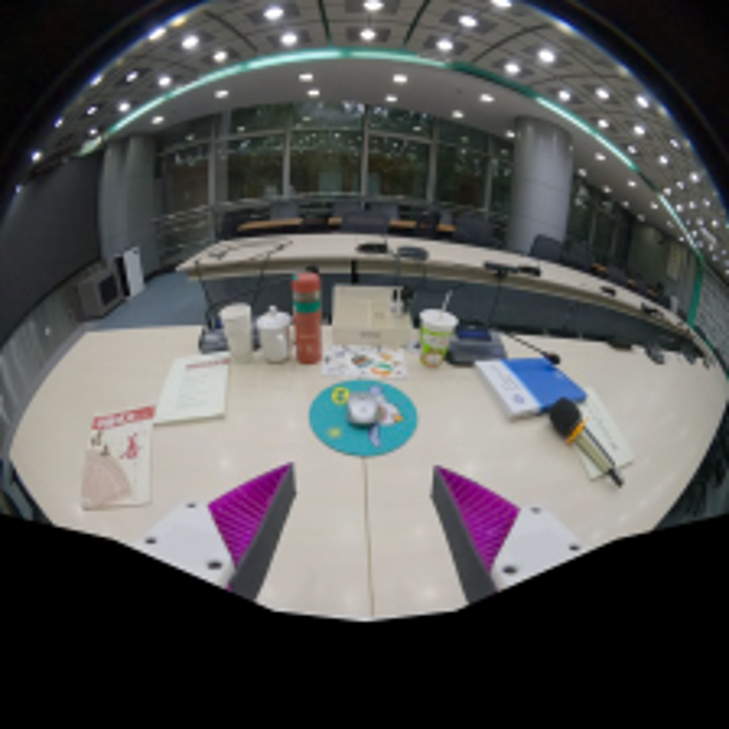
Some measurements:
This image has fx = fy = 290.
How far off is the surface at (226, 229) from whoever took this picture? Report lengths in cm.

That's 362.7 cm.

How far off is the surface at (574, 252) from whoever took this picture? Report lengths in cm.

That's 305.7 cm.

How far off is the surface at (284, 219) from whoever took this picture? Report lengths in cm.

That's 370.3 cm.

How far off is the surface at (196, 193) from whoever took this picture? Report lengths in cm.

That's 376.6 cm.

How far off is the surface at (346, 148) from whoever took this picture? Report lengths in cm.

That's 395.9 cm.

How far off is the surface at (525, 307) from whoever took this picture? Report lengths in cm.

That's 239.9 cm.

